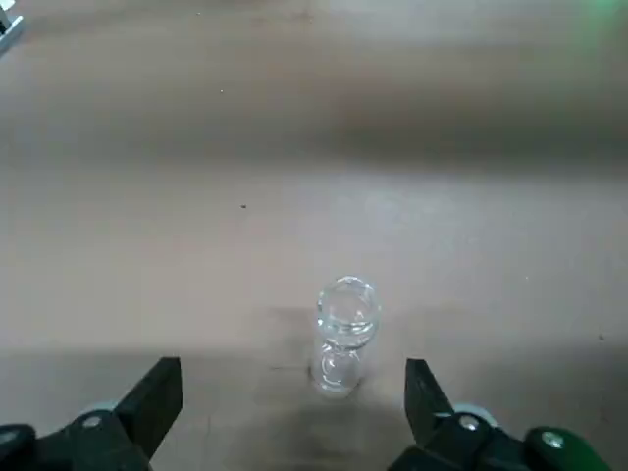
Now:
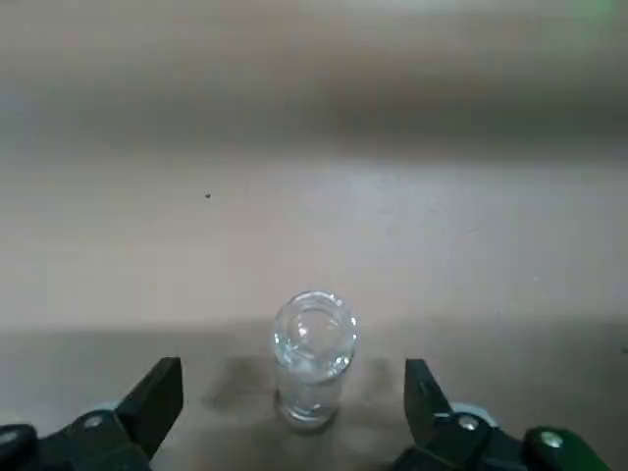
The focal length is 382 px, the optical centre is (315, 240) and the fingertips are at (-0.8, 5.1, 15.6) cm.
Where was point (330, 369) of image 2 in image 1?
[359, 336]
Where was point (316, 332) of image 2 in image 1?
[348, 306]
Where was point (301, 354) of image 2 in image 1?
[338, 321]
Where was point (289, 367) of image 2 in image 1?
[327, 333]
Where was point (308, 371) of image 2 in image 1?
[342, 337]
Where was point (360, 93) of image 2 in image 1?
[370, 113]
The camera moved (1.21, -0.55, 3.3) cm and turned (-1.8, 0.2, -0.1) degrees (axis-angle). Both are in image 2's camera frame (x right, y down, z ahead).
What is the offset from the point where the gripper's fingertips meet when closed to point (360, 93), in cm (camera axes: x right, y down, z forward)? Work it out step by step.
In image 1: (370, 113)
Lens distortion: small
Without the rotation = (370, 113) rotated by (1.8, -0.2, 0.1) degrees = (369, 100)
Disparity in x = 369 − 360 = 9 px, too small to triangulate
Estimated depth ≈ 28.8 cm
Right of the camera = (x − centre x) × depth ÷ focal length = (360 − 315) × 28.8 ÷ 382 = 3.4 cm
Down from the camera = (y − centre y) × depth ÷ focal length = (93 − 240) × 28.8 ÷ 382 = -11.1 cm
From the fingertips = (right, down, depth) − fingertips = (3.4, -11.1, 28.8) − (-0.8, 5.1, 15.6) = (4.2, -16.2, 13.2) cm
Between the fingers? no
